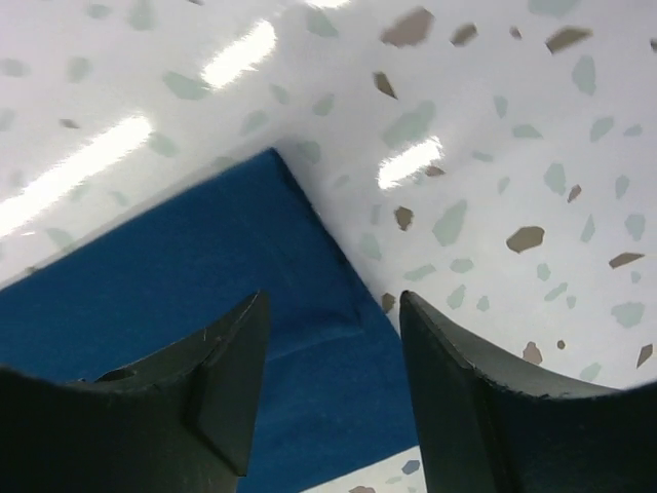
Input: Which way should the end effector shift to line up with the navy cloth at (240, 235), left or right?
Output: Left.
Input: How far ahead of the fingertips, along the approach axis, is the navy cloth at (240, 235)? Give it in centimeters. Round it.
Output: Roughly 5 cm.
